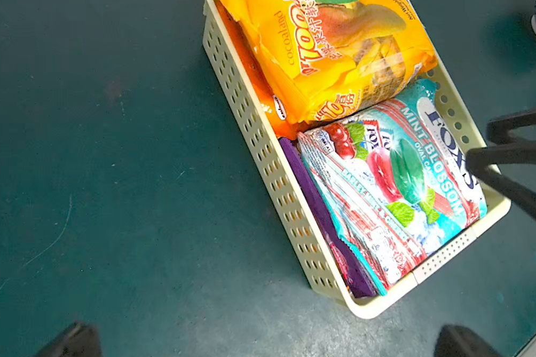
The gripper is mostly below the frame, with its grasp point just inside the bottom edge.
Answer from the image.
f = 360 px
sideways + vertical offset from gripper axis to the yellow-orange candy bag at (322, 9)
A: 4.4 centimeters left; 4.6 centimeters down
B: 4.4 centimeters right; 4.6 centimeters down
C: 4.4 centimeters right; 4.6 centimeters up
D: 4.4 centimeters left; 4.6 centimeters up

C

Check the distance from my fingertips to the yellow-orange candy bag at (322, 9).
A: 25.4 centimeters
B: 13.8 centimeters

A

